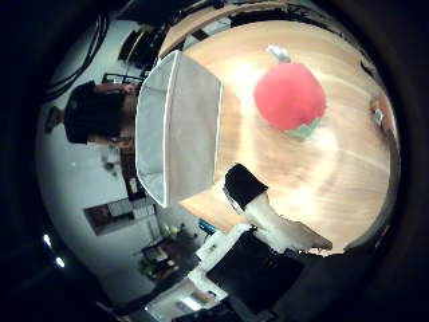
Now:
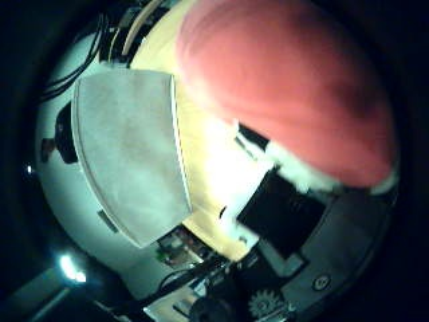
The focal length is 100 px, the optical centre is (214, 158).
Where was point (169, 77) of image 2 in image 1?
[219, 83]
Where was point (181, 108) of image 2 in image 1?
[226, 100]
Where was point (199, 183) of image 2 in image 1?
[230, 147]
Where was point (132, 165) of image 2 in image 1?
[197, 119]
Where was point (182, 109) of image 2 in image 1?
[227, 101]
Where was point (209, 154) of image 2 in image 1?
[243, 124]
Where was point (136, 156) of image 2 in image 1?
[200, 115]
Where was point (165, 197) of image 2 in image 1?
[204, 155]
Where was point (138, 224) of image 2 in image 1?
[180, 169]
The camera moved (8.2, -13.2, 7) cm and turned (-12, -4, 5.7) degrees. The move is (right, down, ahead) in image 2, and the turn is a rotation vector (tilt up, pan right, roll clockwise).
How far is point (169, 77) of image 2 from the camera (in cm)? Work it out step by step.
In image 1: (219, 83)
Lens distortion: too large to triangulate
Depth ≈ 12.6 cm
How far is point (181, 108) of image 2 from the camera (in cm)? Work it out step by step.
In image 1: (226, 100)
Lens distortion: too large to triangulate
Depth ≈ 14.3 cm
